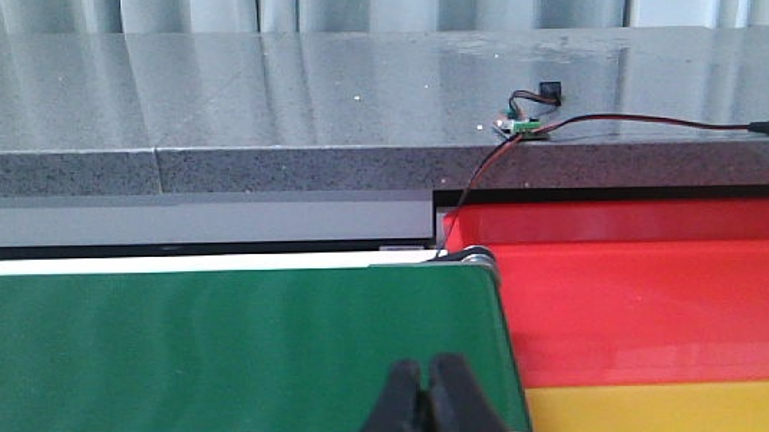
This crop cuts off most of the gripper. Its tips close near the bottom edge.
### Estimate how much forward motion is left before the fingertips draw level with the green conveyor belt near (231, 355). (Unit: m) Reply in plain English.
The approach-axis offset between the TCP and the green conveyor belt near (231, 355) is 0.203 m.

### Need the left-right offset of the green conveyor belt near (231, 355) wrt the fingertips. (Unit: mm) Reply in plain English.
To line the gripper up with the green conveyor belt near (231, 355), it needs to move 97 mm left.

